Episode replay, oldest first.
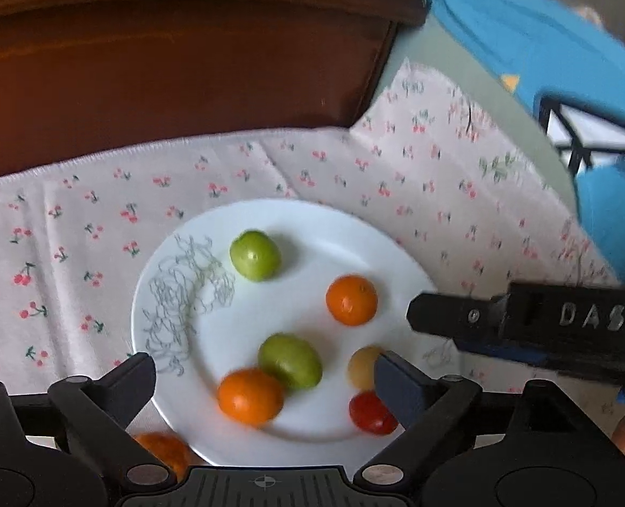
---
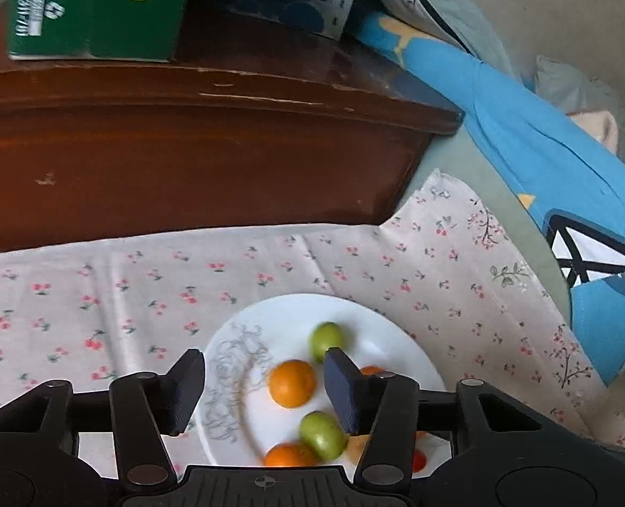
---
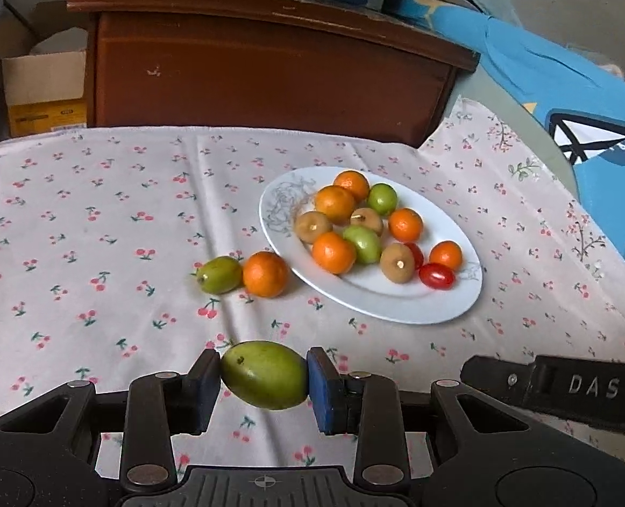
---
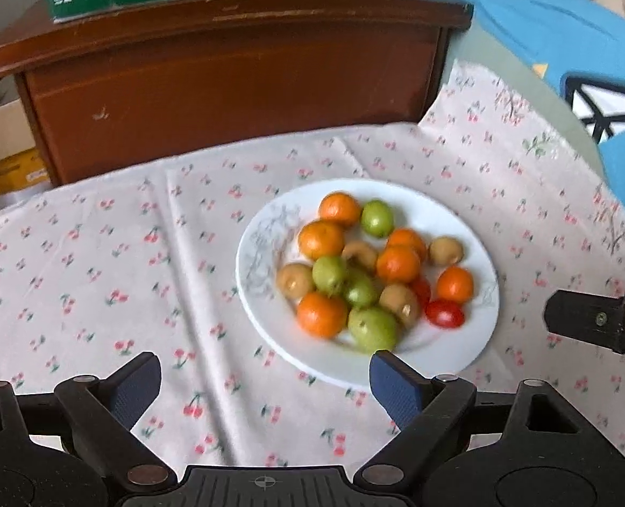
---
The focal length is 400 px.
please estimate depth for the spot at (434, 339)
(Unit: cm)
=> about 27 centimeters
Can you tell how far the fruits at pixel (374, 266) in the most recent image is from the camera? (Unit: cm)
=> about 29 centimeters
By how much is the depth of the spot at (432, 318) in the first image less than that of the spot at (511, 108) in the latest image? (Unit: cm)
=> 21 centimeters
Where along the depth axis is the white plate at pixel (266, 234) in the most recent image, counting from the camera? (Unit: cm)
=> about 32 centimeters
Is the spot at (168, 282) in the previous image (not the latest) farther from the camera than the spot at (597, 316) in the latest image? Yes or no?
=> yes
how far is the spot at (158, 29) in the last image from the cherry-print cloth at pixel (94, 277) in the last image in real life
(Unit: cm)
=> about 21 centimeters
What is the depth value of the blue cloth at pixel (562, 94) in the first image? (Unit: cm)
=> about 26 centimeters
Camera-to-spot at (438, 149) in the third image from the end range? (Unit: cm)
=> about 45 centimeters
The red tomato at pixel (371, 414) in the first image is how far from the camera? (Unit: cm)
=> about 20 centimeters
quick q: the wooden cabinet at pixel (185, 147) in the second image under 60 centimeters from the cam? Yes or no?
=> yes
